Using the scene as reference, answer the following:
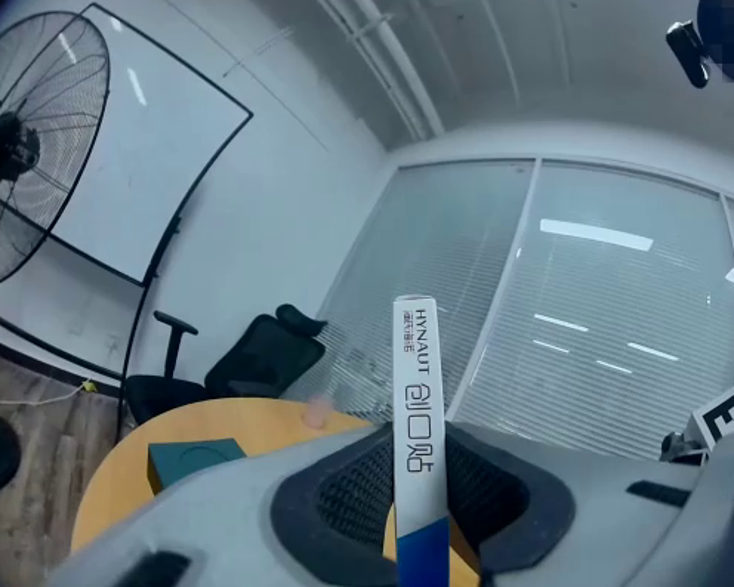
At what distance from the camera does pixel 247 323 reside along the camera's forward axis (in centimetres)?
136.0

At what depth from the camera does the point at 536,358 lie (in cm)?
67.4

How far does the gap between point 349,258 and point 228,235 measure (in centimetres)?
78.1

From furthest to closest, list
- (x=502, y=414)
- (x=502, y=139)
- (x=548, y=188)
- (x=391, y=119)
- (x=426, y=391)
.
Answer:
1. (x=391, y=119)
2. (x=502, y=139)
3. (x=548, y=188)
4. (x=502, y=414)
5. (x=426, y=391)

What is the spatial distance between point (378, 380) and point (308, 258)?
944 mm

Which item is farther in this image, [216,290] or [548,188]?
[216,290]

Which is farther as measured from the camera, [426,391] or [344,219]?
[344,219]

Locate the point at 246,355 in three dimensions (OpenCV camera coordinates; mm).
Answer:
(-671, 327, 1167)

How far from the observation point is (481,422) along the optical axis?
0.698m

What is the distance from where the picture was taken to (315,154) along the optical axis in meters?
1.491

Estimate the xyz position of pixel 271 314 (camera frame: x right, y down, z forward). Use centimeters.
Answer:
(-62.2, 12.7, 143.6)

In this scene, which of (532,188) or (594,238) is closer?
(594,238)

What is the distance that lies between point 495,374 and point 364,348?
68.2 centimetres

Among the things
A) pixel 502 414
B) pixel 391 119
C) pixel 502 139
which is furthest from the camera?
pixel 391 119

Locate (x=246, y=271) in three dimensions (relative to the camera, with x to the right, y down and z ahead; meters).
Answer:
(-0.737, -0.141, 1.332)

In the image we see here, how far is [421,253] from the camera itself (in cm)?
123.3

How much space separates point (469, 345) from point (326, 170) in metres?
1.499

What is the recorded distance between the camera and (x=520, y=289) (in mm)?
816

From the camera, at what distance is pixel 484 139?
129.9 centimetres

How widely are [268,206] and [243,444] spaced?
52.37 inches

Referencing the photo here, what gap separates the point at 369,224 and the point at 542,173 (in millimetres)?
1170

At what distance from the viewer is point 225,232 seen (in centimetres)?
123.8

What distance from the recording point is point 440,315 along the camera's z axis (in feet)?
3.312
